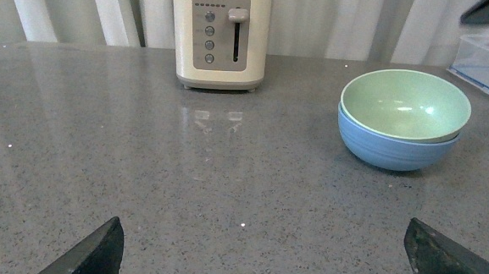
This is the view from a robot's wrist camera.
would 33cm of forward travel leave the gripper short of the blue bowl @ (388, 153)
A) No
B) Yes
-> A
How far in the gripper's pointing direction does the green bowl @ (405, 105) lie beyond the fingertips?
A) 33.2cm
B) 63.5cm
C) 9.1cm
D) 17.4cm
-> A
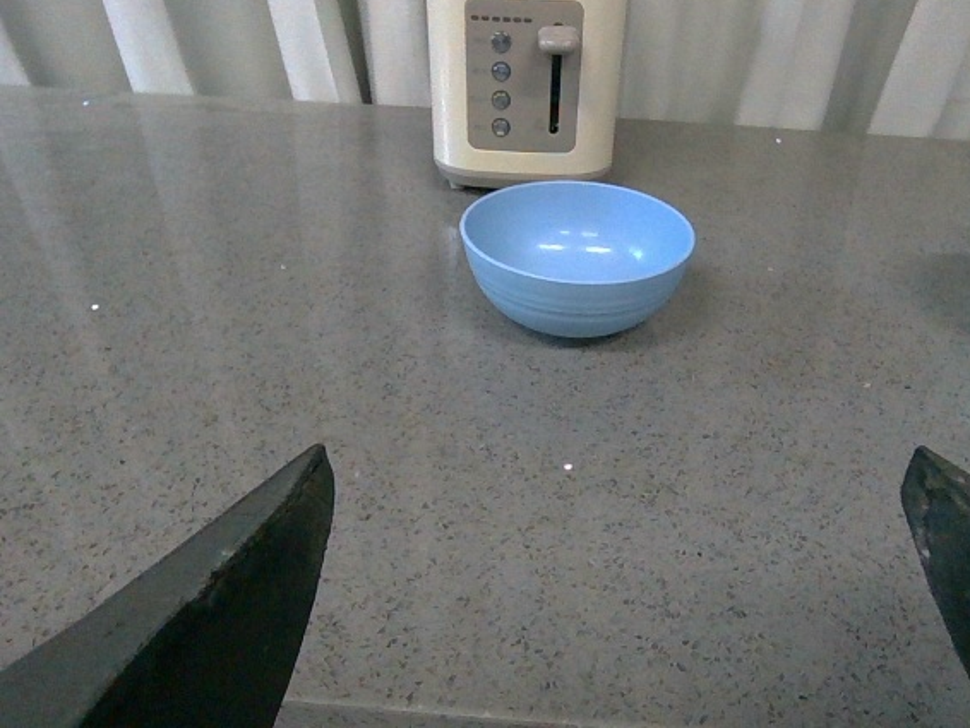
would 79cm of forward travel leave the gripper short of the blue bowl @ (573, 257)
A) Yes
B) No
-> B
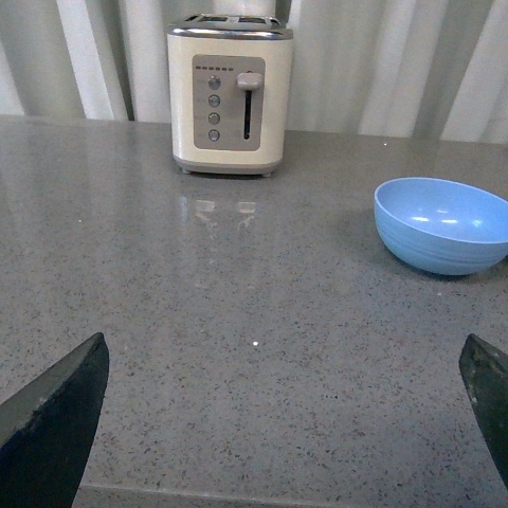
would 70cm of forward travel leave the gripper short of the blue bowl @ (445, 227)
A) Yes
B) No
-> B
